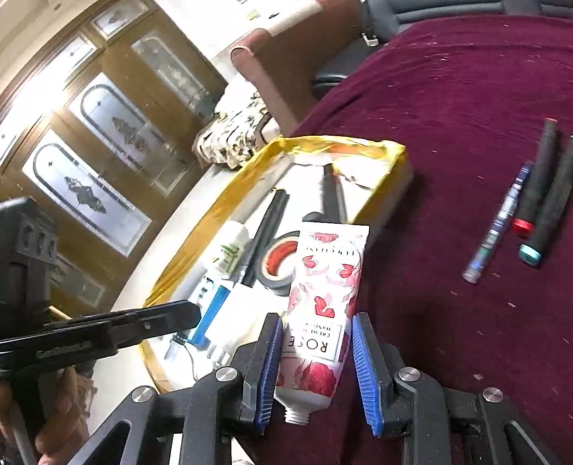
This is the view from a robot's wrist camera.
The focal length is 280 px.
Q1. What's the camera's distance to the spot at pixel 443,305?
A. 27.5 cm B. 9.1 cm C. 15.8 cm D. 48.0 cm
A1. C. 15.8 cm

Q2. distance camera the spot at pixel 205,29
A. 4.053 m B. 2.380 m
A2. B. 2.380 m

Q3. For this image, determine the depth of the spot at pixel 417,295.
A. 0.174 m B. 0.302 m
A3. A. 0.174 m

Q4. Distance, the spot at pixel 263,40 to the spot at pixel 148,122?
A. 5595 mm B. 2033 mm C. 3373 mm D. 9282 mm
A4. B. 2033 mm

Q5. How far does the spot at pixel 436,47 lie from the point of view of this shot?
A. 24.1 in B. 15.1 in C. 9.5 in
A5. B. 15.1 in

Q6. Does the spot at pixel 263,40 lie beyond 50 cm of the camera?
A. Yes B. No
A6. A. Yes

